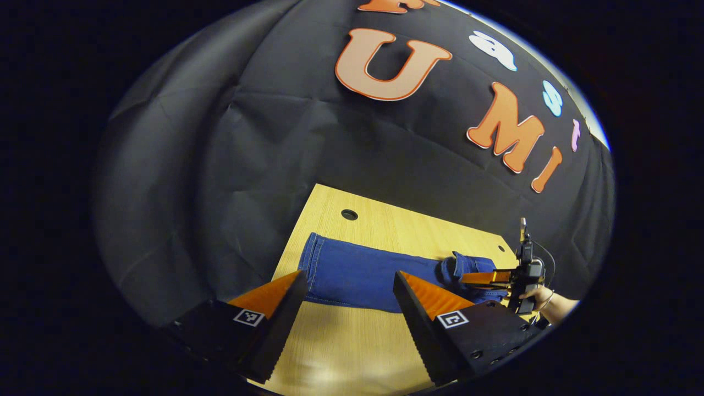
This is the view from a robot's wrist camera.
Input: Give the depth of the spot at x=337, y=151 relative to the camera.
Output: Looking through the camera, the spot at x=337, y=151 is about 53.1 cm away.
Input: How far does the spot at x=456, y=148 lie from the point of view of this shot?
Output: The z-distance from the camera to the spot at x=456, y=148 is 49.9 cm.
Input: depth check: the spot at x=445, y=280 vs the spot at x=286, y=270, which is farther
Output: Out of the spot at x=445, y=280 and the spot at x=286, y=270, the one further from the camera is the spot at x=445, y=280.
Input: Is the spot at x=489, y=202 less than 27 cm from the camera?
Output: No
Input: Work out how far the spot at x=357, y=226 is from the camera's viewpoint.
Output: The range from the camera to the spot at x=357, y=226 is 48.8 cm.
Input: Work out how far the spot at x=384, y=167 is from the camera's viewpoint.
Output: The spot at x=384, y=167 is at a depth of 56.6 cm.
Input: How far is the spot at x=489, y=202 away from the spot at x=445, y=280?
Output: The direct distance between the spot at x=489, y=202 and the spot at x=445, y=280 works out to 53.8 cm.
